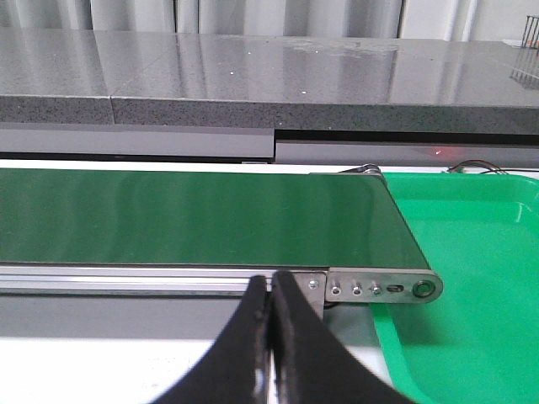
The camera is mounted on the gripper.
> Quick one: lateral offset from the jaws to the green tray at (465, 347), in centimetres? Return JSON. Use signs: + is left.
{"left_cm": -14.7}
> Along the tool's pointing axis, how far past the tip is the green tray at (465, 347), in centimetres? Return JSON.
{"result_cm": 16.0}
